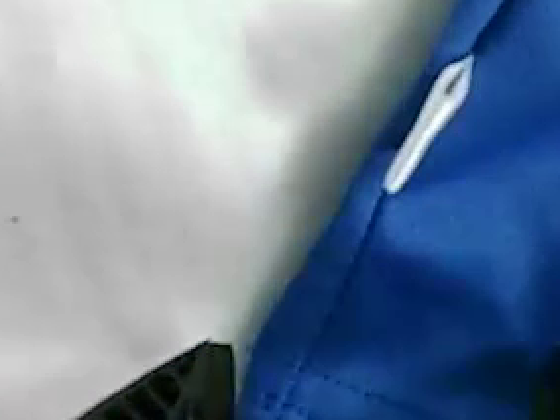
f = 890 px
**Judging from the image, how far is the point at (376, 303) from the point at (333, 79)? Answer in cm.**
3.5

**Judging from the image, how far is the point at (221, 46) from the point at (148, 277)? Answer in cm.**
3.6

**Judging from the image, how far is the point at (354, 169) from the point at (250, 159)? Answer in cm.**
1.5

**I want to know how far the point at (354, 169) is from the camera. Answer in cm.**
12.5

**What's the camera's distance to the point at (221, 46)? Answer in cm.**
11.5

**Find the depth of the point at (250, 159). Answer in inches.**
4.8

